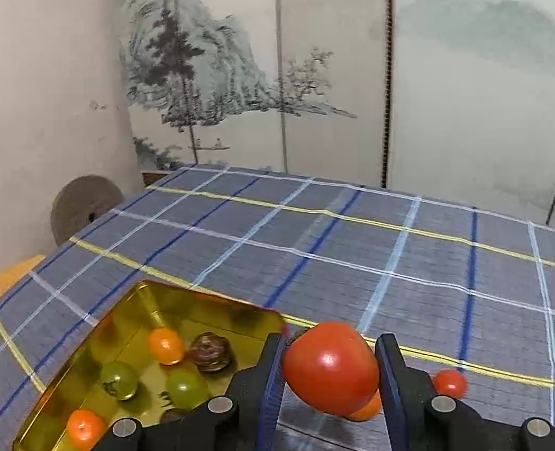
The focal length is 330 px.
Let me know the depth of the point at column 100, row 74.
about 1500 mm
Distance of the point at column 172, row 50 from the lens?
about 1309 mm
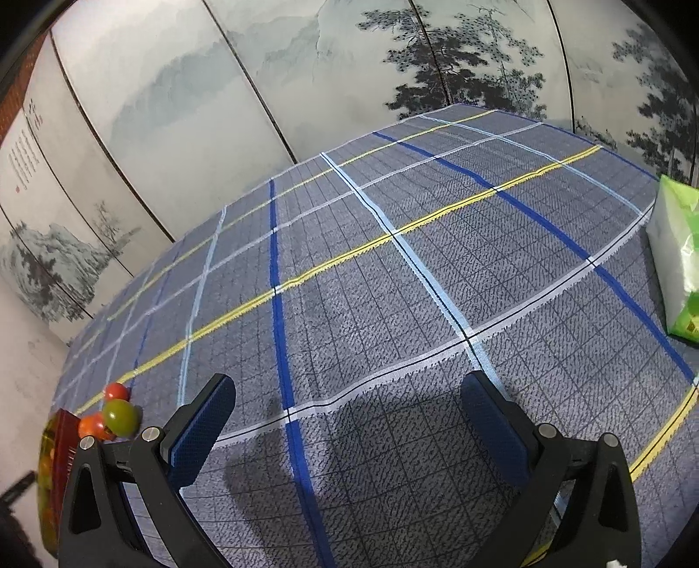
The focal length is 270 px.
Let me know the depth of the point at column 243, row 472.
about 119 mm
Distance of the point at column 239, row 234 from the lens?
about 333 mm
